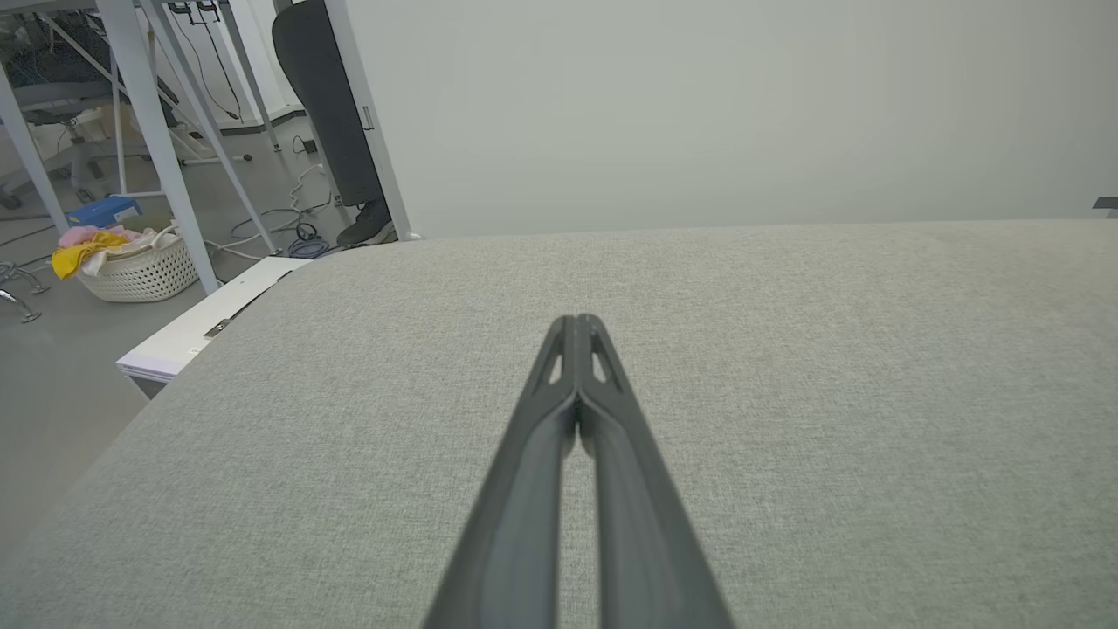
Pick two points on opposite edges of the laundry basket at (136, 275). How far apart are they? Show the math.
Physical size ≈ 13.6 cm
Endpoints: (127, 253), (148, 301)
Apparent size = sqrt((148 - 127)^2 + (301 - 253)^2) = 52 px
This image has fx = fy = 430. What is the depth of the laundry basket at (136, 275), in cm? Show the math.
Depth = focal length * physical size / apparent size = 430 * 13.6 / 52 = 112.5 cm
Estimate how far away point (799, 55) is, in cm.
55.1
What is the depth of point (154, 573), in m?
0.205
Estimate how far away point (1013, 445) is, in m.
0.218
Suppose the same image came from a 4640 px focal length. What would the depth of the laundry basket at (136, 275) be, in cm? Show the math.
Depth = focal length * physical size / apparent size = 4640 * 13.6 / 52 = 1213.5 cm
